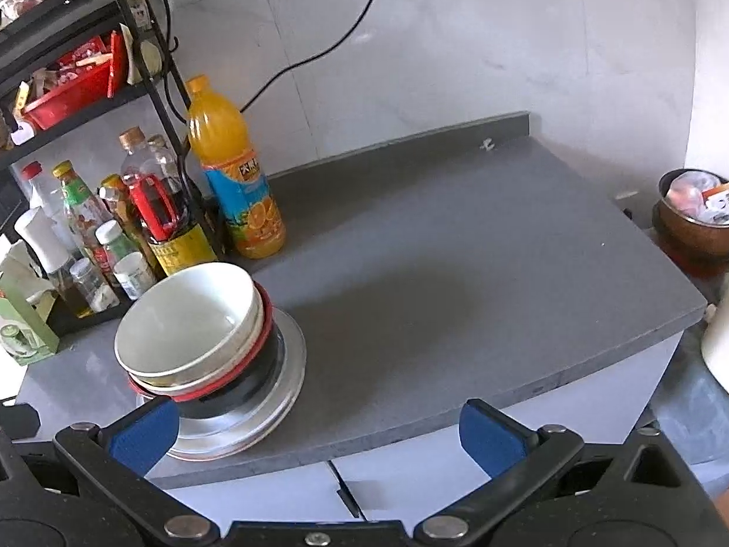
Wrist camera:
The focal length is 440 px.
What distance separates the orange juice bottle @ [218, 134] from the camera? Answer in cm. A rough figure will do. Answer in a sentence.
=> Measured from the camera, the orange juice bottle @ [218, 134] is 54 cm away.
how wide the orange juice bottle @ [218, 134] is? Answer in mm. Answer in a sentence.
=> The width across the orange juice bottle @ [218, 134] works out to 74 mm.
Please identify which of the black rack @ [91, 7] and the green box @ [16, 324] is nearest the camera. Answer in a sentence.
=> Between the black rack @ [91, 7] and the green box @ [16, 324], the one closer to the camera is the black rack.
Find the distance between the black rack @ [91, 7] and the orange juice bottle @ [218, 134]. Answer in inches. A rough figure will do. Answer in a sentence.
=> The black rack @ [91, 7] and the orange juice bottle @ [218, 134] are 13 in apart.
